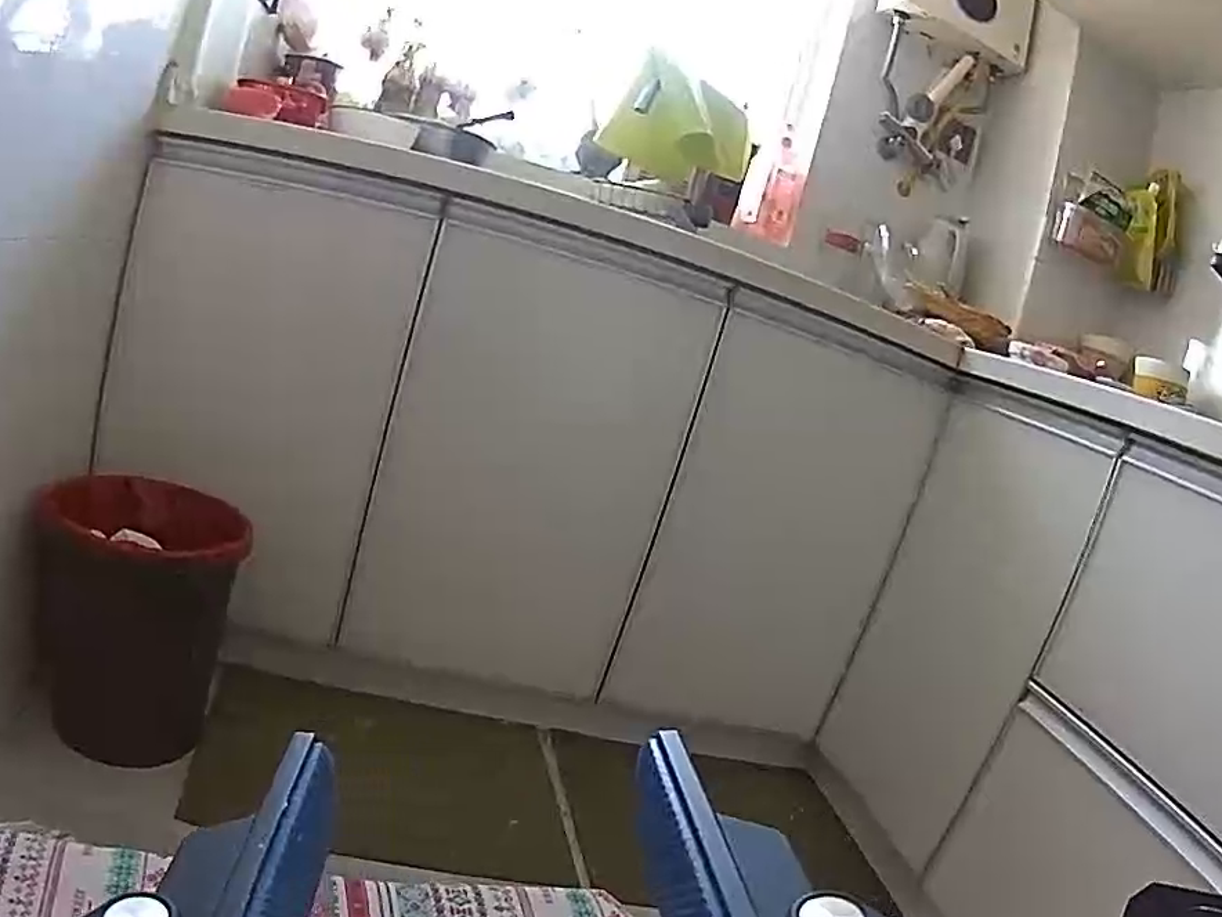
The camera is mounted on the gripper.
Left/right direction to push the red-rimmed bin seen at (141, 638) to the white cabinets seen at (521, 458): right.
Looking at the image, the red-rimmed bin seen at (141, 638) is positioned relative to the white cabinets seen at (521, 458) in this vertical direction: down.
